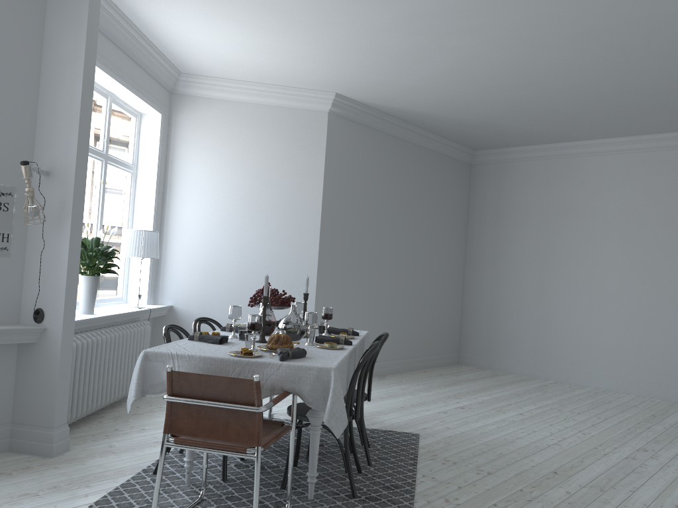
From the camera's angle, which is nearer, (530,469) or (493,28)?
(530,469)

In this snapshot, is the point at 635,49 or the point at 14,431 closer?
the point at 14,431

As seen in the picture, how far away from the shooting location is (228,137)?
258 inches

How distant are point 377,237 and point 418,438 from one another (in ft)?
10.6

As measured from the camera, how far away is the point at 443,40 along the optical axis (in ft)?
16.4

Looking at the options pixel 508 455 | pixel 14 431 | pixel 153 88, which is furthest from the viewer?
pixel 153 88

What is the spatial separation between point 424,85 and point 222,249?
9.22ft

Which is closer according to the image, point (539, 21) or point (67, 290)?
point (67, 290)

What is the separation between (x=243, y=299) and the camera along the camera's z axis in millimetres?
6559

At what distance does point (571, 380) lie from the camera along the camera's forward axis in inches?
318

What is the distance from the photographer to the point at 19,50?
3.84 m

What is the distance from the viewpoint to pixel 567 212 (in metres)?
8.28

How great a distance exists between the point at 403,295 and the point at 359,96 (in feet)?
9.12

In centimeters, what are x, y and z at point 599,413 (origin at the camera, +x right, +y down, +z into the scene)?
(280, 171, 630)

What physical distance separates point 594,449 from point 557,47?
3.38 meters

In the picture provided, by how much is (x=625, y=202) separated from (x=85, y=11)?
679cm

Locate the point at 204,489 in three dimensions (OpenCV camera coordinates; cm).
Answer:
(-75, 133, 330)

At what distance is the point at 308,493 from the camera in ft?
11.1

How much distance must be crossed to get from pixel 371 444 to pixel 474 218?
5444 millimetres

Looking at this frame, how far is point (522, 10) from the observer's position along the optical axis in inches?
171

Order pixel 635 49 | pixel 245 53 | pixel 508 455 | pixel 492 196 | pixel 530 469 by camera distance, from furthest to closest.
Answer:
pixel 492 196 → pixel 245 53 → pixel 635 49 → pixel 508 455 → pixel 530 469

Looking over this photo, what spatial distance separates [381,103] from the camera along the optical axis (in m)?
6.96

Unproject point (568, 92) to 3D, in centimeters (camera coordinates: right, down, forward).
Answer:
(238, -168, 610)
